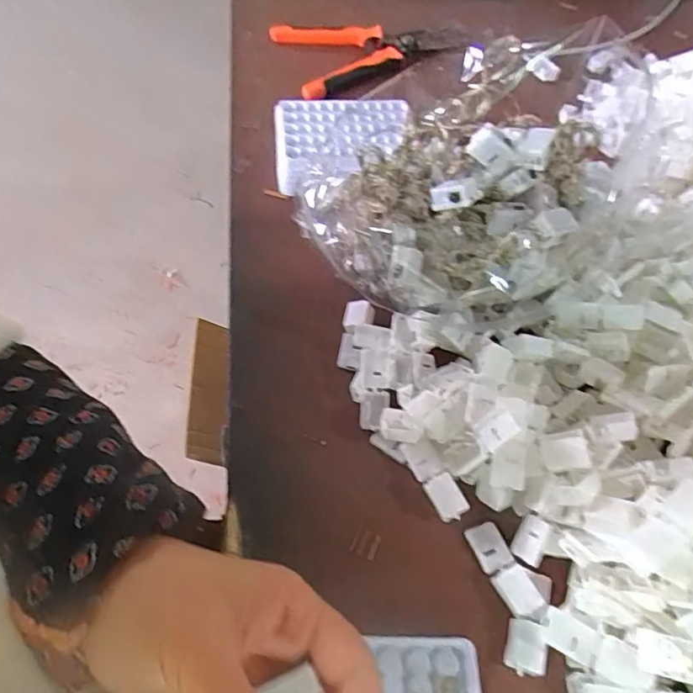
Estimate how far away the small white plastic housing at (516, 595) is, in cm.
32.3
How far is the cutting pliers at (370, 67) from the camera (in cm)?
63.4
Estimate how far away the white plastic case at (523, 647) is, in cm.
30.9
